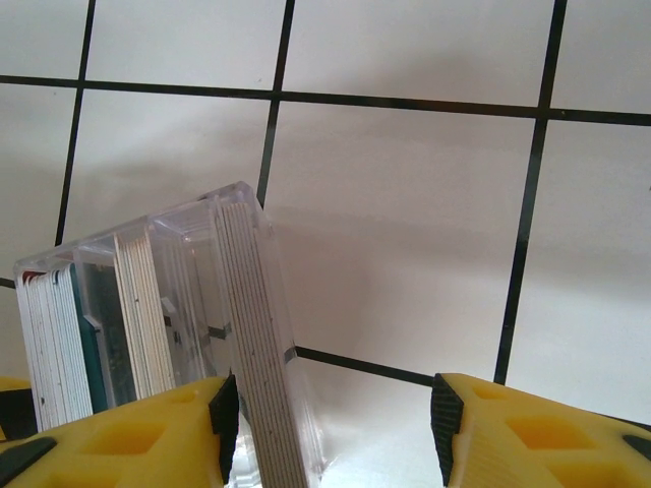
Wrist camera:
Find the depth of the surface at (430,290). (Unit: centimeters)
That's 14.7 centimeters.
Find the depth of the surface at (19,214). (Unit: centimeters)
That's 19.5 centimeters.
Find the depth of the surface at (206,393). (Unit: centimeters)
That's 8.0 centimeters.
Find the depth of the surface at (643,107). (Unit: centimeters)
That's 13.1 centimeters.
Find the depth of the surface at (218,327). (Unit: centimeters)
That's 16.4 centimeters.
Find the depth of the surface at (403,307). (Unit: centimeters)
That's 14.9 centimeters.
